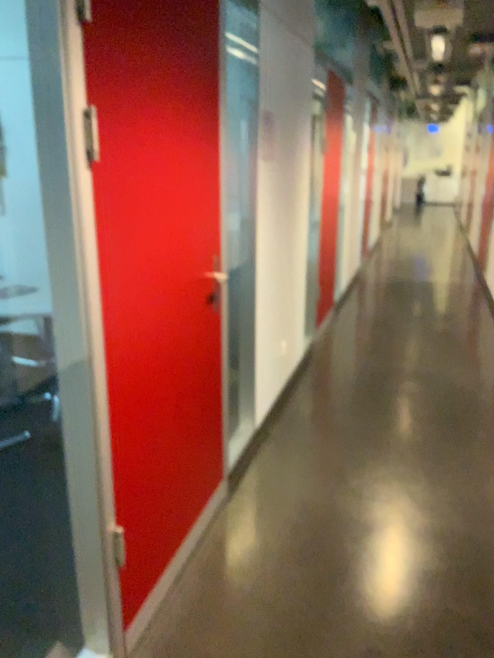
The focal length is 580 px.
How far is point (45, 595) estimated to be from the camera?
7.01 ft

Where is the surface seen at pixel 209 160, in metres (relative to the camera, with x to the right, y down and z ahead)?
(-0.14, -0.62, 2.12)

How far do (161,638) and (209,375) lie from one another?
37.0 inches

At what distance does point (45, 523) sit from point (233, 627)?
1.04m

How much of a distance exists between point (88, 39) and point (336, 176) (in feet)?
12.5

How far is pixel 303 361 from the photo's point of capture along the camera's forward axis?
412 centimetres

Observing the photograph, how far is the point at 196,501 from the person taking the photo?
7.53ft

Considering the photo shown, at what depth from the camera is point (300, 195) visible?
3.56 meters

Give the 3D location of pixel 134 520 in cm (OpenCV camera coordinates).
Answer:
(-34, 58, 178)

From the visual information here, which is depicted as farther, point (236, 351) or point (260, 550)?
point (236, 351)

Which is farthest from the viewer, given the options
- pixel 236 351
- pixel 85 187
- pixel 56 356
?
pixel 236 351

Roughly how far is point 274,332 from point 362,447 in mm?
827

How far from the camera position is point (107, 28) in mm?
1386

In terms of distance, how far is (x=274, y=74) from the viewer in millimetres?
3003

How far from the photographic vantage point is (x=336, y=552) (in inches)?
90.8

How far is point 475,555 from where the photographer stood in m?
2.31

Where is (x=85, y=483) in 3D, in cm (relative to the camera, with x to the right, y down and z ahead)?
(-44, 42, 158)

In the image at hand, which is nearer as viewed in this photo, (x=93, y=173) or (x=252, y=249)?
(x=93, y=173)

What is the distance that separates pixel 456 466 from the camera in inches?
116

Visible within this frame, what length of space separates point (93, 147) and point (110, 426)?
73cm

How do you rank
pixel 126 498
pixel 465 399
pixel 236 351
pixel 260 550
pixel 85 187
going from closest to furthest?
pixel 85 187 → pixel 126 498 → pixel 260 550 → pixel 236 351 → pixel 465 399

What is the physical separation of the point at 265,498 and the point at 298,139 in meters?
2.00

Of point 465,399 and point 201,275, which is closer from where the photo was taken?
point 201,275
